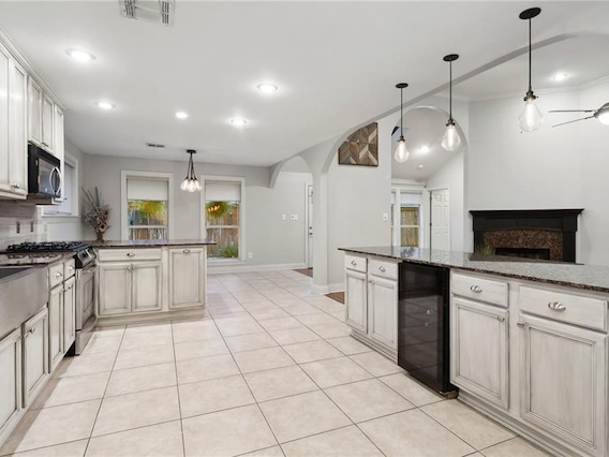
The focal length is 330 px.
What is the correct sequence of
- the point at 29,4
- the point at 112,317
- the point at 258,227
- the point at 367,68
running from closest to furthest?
the point at 29,4, the point at 367,68, the point at 112,317, the point at 258,227

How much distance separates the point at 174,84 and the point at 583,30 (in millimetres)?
3034

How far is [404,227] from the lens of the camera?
29.1ft

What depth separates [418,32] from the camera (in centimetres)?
216

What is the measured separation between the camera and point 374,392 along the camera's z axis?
2323 millimetres

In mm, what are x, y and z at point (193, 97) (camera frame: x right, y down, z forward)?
(-1110, -1313, 3318)

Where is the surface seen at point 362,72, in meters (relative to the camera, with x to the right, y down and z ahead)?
(0.48, -1.29, 2.75)

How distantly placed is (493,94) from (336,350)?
15.7 ft

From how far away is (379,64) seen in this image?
8.57 ft

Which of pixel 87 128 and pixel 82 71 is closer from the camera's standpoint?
pixel 82 71

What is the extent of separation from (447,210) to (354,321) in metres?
6.02

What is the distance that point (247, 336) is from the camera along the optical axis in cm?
344

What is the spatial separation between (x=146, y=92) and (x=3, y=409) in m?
2.69

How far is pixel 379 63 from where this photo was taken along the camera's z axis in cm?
259

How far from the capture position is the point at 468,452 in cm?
170

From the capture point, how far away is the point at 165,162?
679 centimetres

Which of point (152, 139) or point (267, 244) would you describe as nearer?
point (152, 139)

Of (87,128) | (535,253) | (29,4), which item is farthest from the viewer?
(535,253)

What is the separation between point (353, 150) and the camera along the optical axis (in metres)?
5.59

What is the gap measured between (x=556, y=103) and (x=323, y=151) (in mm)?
3533

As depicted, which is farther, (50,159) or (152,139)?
(152,139)

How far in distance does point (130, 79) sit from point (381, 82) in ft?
7.21

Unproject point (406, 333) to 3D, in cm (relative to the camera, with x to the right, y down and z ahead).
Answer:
(79, 81, 255)
